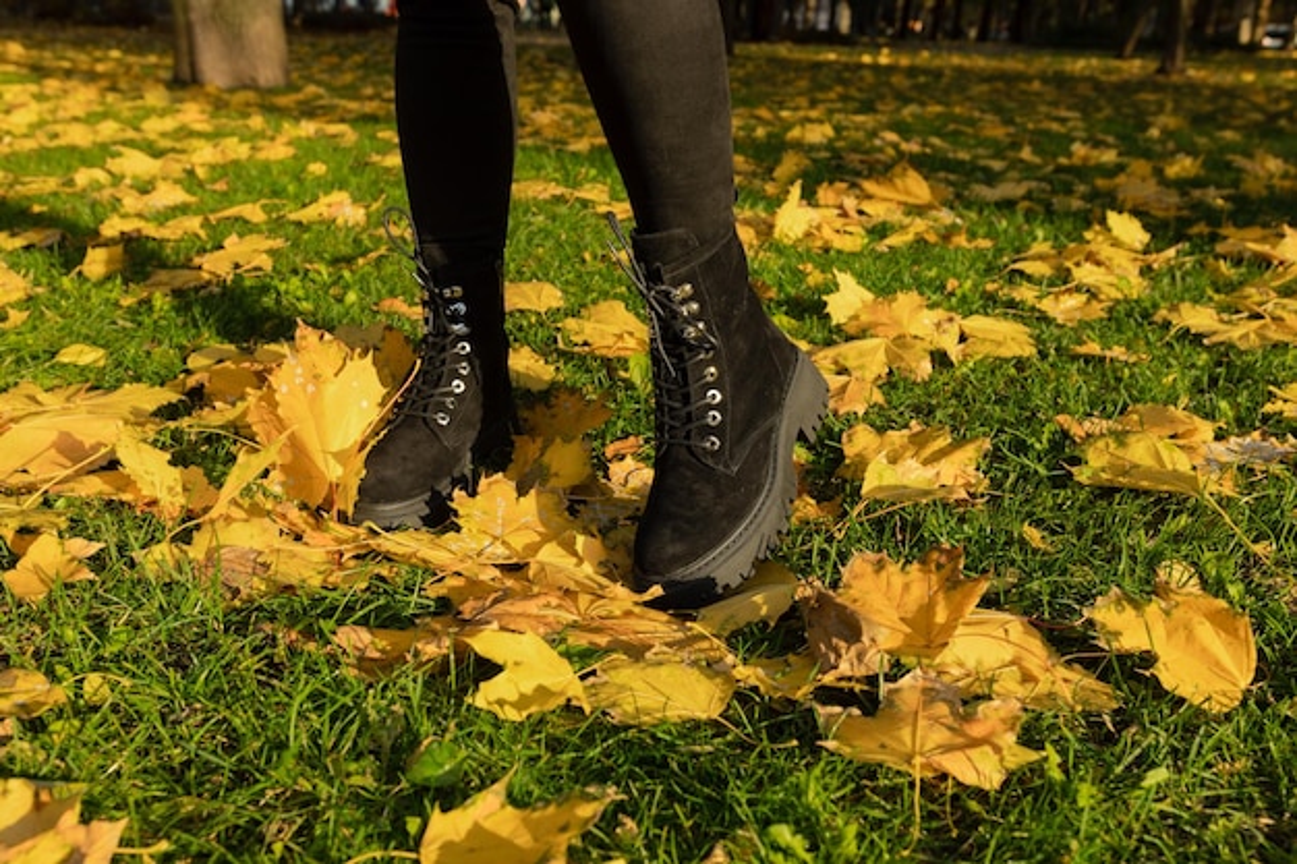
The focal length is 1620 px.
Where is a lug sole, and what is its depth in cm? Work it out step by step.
Position in the image: (765, 510)
Endpoints: (693, 608), (825, 384)
Size in the image = sqrt((825 - 693)**2 + (608 - 384)**2) = 260 px
Actual size ~ 18.8 cm
Distance = focal length * actual size / size in the image = 1620 * 18.8 / 260 = 117.1 cm
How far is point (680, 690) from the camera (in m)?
1.00
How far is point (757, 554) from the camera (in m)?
1.16
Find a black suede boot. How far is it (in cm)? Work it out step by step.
Position in the image: (717, 419)
Endpoints: (713, 245), (717, 593)
Size in the image = sqrt((717 - 713)**2 + (593 - 245)**2) = 348 px
Actual size ~ 25.1 cm
Distance = focal length * actual size / size in the image = 1620 * 25.1 / 348 = 116.8 cm
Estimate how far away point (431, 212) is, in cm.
125.7
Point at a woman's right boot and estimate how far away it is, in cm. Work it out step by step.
Position in the image: (444, 402)
Endpoints: (405, 527), (487, 262)
Size in the image = sqrt((487 - 405)**2 + (527 - 262)**2) = 277 px
Actual size ~ 21.9 cm
Distance = focal length * actual size / size in the image = 1620 * 21.9 / 277 = 128.1 cm
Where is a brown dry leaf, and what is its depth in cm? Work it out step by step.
Position in the image: (931, 734)
Endpoints: (819, 720), (1041, 755)
Size in the image = sqrt((1041 - 819)**2 + (755 - 720)**2) = 225 px
Actual size ~ 13.1 cm
Distance = focal length * actual size / size in the image = 1620 * 13.1 / 225 = 94.3 cm
